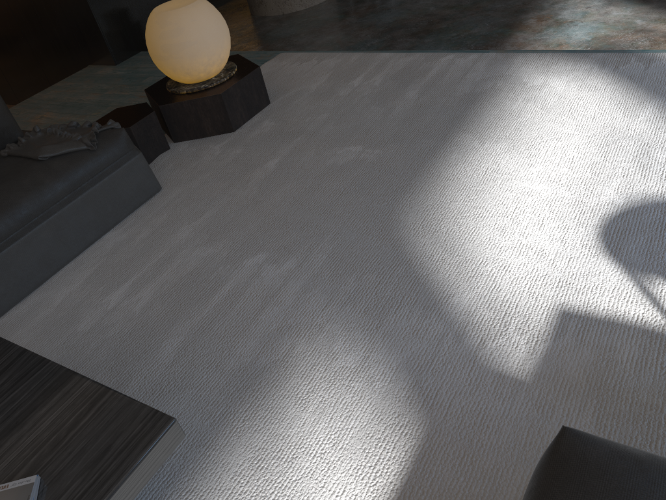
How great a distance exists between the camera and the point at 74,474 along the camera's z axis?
123 cm

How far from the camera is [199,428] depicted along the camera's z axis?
1648 mm

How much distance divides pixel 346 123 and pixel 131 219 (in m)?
1.18

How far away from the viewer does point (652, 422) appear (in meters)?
1.39

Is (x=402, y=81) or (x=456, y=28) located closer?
(x=402, y=81)

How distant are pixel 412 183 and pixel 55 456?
5.47ft

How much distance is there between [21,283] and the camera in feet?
7.64

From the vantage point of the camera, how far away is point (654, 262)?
1.80 metres

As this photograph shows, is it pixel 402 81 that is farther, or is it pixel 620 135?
pixel 402 81

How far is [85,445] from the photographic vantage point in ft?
4.21

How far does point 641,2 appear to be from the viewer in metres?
4.71

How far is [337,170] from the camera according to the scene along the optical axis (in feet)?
8.67

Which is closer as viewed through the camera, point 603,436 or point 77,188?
point 603,436

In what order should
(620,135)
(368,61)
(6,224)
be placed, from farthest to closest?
1. (368,61)
2. (620,135)
3. (6,224)

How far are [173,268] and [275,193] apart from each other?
0.58 metres

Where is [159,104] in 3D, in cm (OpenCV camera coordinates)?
(-95, -80, 316)

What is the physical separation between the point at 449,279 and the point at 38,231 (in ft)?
5.45

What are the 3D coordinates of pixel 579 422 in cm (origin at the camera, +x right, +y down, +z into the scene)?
(61, 43, 143)

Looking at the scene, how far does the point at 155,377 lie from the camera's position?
72.6 inches

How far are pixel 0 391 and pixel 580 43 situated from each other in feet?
14.3

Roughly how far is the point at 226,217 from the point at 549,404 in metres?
1.57

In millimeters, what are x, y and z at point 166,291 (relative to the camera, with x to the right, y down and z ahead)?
(-631, 159, 2188)

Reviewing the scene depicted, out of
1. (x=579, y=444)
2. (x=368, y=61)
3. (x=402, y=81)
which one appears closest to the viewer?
(x=579, y=444)
